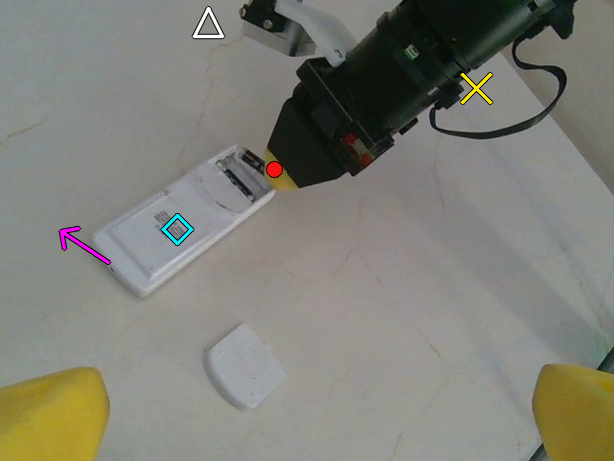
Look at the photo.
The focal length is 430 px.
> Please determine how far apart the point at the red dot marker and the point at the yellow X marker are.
41.1 cm
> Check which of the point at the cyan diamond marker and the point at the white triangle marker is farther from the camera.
The point at the white triangle marker
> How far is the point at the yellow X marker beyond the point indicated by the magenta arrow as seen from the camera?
28.6 cm
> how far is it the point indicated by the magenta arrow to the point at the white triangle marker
26.4 cm
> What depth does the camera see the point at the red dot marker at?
29.2 cm
